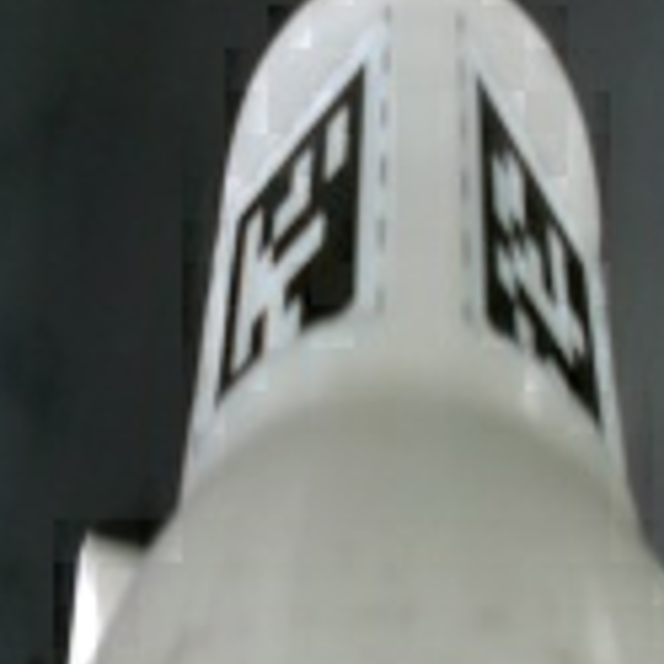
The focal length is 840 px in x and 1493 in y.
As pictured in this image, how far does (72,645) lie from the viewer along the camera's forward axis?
0.664ft

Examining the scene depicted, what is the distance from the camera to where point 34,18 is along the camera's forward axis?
0.194 meters

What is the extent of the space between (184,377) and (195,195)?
0.081 ft

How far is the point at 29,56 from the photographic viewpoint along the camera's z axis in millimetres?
195

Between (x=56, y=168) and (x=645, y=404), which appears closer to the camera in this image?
(x=56, y=168)

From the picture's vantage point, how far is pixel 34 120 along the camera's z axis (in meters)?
0.195

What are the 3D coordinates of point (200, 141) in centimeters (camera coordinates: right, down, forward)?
(-3.1, -2.6, 20.1)

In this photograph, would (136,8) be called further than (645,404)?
No

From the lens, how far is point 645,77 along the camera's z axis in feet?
0.700

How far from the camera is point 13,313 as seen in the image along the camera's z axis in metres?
0.197

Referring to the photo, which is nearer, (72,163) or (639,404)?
(72,163)

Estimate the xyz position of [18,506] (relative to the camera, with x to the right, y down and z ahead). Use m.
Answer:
(-0.074, 0.023, 0.200)

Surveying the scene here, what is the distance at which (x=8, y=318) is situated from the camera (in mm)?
197

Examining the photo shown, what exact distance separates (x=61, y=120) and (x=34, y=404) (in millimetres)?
38

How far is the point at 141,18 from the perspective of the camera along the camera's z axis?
0.647ft

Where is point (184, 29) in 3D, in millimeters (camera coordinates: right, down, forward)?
(-35, -40, 199)

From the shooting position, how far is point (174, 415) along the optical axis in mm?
203

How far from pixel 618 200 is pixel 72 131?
0.134 meters

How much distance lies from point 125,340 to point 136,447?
15 mm

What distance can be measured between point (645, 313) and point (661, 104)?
3.0cm

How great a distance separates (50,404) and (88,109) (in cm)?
4.0
